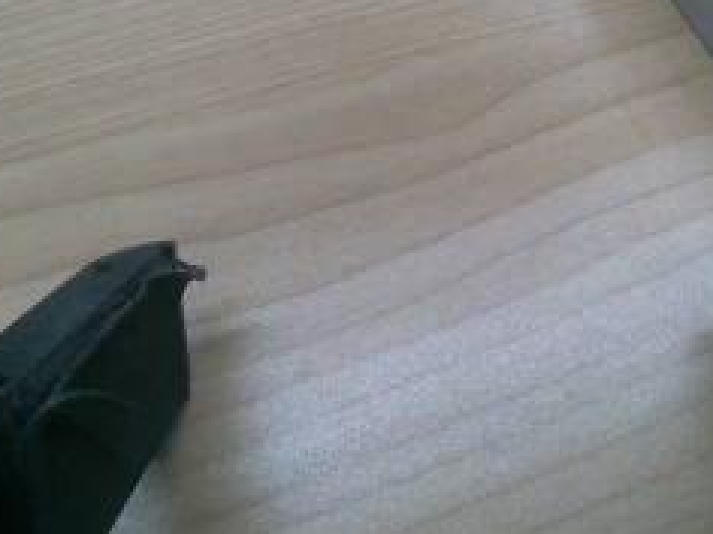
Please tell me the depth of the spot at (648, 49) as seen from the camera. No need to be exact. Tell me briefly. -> Looks like 5 inches.
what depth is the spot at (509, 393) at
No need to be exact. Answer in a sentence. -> The spot at (509, 393) sits about 4 inches away.
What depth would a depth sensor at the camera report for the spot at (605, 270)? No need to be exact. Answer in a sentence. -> The camera is 4 inches from the spot at (605, 270).
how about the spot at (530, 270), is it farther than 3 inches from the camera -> yes
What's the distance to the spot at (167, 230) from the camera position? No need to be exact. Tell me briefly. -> Approximately 5 inches.
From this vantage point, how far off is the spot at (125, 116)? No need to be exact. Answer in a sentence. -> The camera is 5 inches from the spot at (125, 116).
